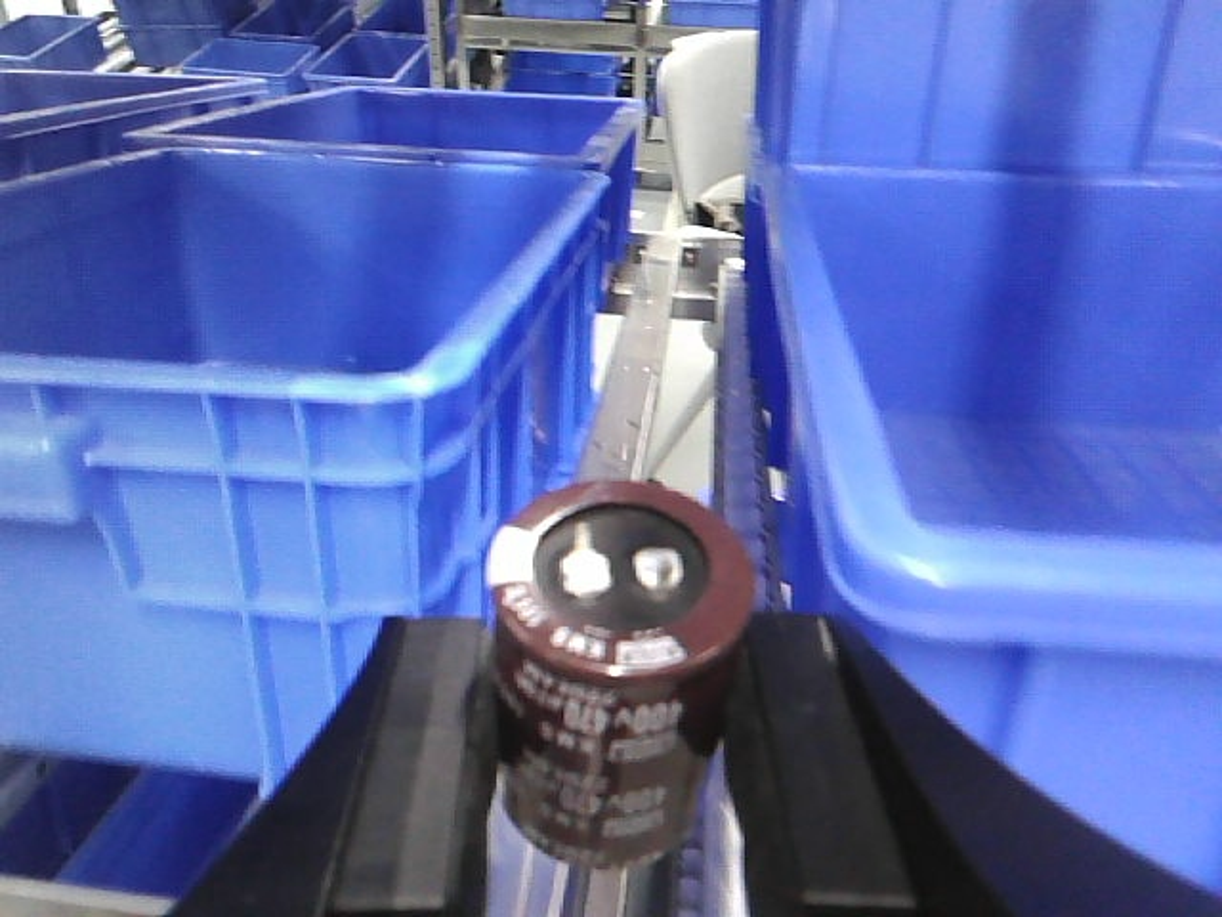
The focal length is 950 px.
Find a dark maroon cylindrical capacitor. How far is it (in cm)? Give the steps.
Location: (621, 583)
Edge pixels: (621, 482), (621, 864)
Size in pixels = 864 - 482 = 382 px
Real size ≈ 4.2 cm
Distance from the camera = focal length × real size / size in pixels = 950 × 4.2 / 382 = 10.4 cm
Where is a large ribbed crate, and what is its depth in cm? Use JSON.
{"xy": [62, 138], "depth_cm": 76.2}
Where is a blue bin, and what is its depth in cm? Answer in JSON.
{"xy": [350, 457], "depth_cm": 27.5}
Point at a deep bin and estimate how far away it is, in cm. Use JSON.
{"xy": [1003, 339], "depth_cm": 63.4}
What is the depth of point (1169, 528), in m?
0.538
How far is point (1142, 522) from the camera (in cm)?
54.4
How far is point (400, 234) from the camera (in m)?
0.658
